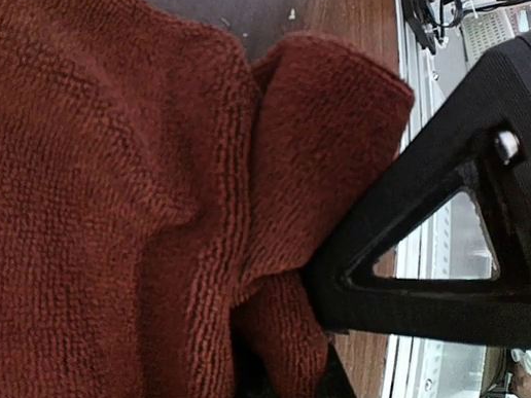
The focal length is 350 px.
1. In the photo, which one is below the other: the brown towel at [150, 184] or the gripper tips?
the gripper tips
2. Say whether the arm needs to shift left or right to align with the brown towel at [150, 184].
left
